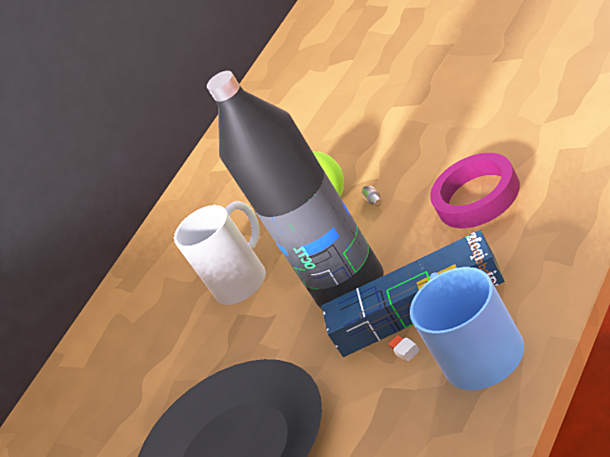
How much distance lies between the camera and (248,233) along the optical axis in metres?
1.726

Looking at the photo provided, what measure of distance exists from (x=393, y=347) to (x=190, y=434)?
0.249 m

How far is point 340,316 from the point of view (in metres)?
1.449

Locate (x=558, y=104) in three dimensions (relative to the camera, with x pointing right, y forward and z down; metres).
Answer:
(0.307, 1.618, -0.151)

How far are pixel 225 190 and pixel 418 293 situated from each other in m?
0.549

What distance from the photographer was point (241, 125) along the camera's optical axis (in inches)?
54.41

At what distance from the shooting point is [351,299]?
1.463 metres

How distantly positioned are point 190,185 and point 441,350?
0.675m

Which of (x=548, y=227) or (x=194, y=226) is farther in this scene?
(x=194, y=226)

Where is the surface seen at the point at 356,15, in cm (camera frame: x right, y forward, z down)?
(7.9, 202.1, -32.3)

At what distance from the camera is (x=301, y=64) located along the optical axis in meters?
1.991

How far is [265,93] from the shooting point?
197.6cm

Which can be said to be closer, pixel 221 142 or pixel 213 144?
pixel 221 142

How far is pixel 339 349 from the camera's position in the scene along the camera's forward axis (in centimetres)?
145.3

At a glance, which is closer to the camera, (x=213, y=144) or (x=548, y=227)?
(x=548, y=227)

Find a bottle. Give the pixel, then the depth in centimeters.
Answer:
(291,192), 141.7 centimeters

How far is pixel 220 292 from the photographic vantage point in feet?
5.313

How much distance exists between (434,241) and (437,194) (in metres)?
0.058
